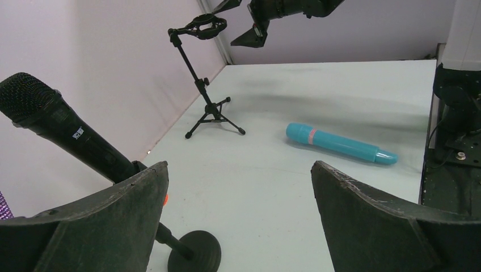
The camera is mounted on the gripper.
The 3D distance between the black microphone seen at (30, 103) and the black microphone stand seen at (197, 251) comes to 36.8 centimetres.
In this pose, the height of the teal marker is 3.7 centimetres.
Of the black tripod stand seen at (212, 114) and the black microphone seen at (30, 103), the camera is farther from the black tripod stand.
